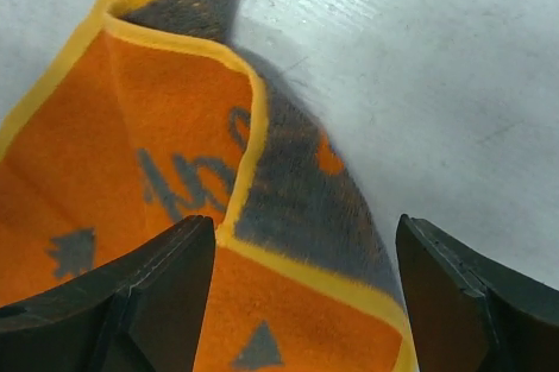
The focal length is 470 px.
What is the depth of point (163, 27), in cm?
18.3
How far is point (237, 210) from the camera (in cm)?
19.8
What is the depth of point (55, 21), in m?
0.20
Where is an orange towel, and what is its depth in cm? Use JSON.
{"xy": [148, 127], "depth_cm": 19.0}
